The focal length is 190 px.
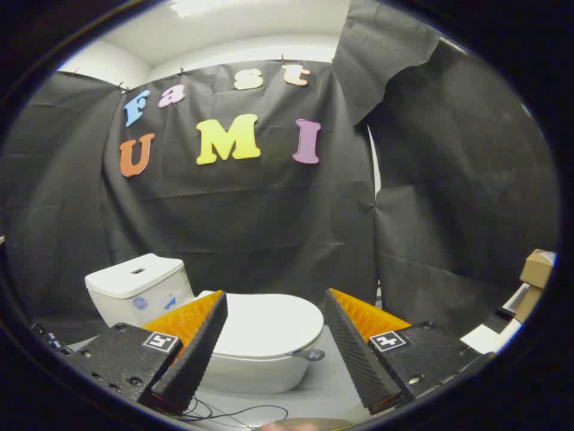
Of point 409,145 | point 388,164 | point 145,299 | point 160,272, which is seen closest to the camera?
point 145,299

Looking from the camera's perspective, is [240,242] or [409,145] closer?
[409,145]

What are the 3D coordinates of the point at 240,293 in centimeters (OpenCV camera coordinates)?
(-30.7, 59.7, 117.2)

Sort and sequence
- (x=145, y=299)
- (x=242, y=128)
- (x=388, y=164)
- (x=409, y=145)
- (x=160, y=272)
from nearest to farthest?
(x=145, y=299), (x=160, y=272), (x=409, y=145), (x=388, y=164), (x=242, y=128)

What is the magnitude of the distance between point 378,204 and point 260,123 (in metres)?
0.88

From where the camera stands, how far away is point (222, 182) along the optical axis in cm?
107.1

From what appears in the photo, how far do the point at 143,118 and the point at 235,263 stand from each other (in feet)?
4.68

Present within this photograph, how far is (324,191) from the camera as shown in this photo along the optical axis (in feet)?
3.61

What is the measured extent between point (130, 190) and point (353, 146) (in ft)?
5.02

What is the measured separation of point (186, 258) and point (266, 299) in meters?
0.79

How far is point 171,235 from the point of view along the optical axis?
43.23 inches

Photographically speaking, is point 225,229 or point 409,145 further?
point 225,229

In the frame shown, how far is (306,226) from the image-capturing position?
113.9cm

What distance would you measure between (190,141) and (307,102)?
2.623 feet

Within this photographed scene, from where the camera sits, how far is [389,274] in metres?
0.86

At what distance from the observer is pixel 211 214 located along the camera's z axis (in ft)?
3.58

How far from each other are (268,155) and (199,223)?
2.055 ft

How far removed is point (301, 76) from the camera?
991mm

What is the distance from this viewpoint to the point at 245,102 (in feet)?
3.31

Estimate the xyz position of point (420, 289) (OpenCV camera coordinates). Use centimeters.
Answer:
(58.0, 35.9, 61.9)

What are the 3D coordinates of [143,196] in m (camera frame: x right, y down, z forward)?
(-0.979, -0.159, 1.048)

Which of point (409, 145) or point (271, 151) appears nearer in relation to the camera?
point (409, 145)

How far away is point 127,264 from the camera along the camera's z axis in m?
0.47
